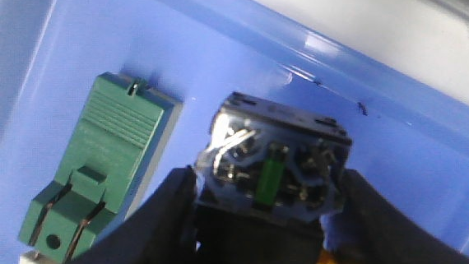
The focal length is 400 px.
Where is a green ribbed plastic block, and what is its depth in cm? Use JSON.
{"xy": [104, 155], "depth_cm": 23.2}
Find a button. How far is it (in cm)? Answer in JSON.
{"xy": [276, 175], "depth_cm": 10.3}
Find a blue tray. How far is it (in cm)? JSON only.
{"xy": [410, 123], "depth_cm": 22.7}
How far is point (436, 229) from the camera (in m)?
0.238
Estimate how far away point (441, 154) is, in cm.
23.2
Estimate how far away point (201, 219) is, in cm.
10.2
